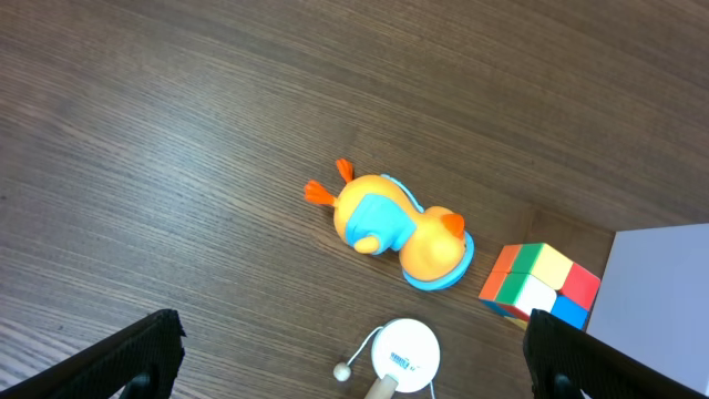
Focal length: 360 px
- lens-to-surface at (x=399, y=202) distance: 9.2 inches
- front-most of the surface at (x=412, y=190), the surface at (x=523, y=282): the surface at (x=523, y=282)
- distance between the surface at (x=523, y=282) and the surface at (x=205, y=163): 9.5 inches
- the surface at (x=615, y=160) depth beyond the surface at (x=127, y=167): 2.5 inches
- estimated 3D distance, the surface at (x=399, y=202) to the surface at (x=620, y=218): 8.7 inches
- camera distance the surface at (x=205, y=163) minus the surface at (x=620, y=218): -1.8 inches
